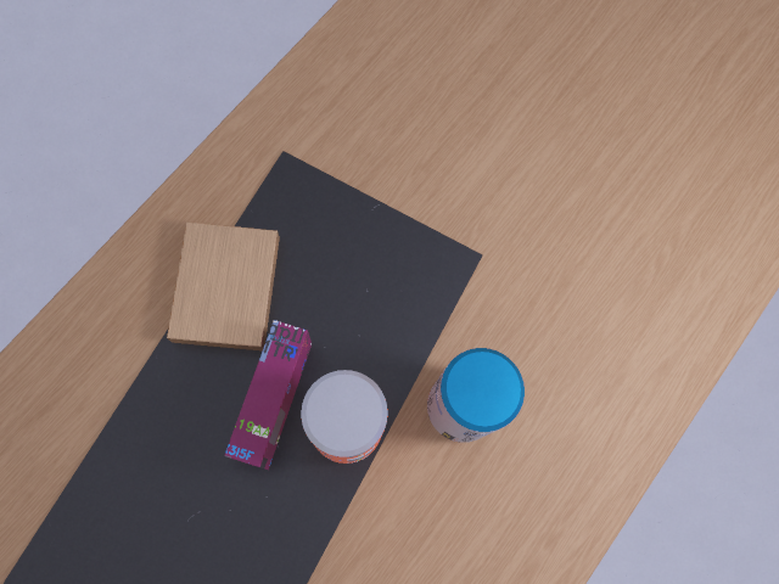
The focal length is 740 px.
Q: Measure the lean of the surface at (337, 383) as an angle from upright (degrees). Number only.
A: 90
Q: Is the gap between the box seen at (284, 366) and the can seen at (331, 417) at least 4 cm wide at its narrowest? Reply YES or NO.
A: NO
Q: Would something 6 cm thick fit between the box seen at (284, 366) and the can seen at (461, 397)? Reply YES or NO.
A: YES
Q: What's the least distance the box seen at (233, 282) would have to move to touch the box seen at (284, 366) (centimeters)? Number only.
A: 1
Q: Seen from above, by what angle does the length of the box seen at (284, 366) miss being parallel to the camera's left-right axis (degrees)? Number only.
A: 73
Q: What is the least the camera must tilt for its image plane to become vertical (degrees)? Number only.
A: 74
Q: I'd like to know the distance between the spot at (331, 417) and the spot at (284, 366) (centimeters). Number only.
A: 9
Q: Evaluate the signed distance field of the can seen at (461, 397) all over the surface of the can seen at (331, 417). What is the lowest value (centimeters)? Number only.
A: 4
